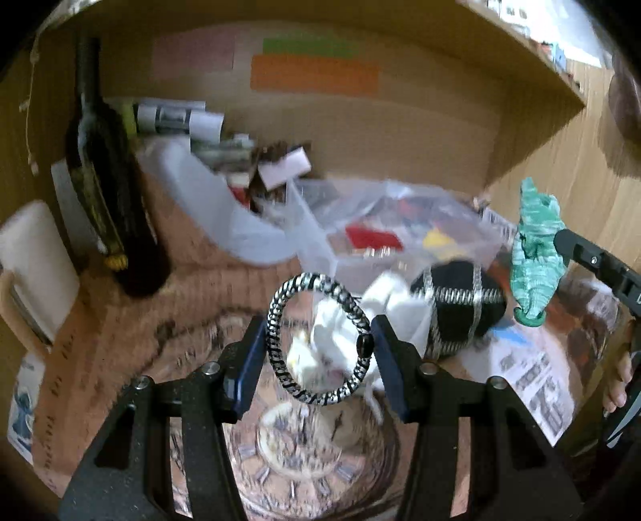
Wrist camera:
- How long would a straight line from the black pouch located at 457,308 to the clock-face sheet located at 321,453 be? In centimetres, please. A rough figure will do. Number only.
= 16
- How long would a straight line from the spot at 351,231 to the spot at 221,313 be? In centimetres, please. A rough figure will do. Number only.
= 20
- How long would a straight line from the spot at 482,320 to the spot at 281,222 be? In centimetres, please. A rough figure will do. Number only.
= 28
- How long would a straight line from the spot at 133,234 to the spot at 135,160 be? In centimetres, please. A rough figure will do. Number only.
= 8
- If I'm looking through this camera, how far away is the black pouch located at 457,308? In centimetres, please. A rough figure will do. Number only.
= 18
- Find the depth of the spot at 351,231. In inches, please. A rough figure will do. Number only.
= 13
